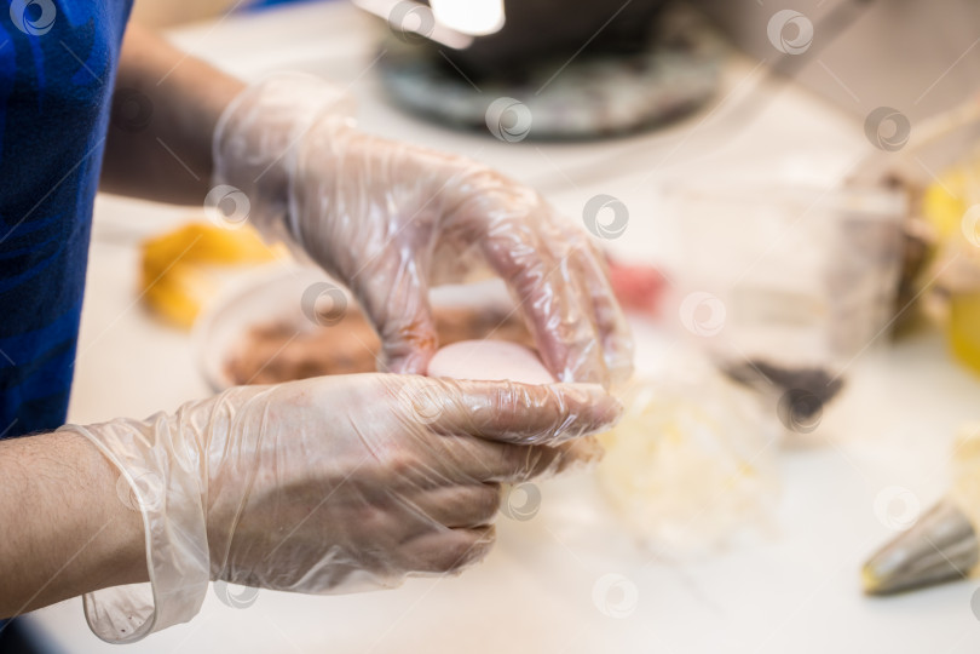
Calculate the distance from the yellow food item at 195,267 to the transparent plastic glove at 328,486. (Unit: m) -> 0.321
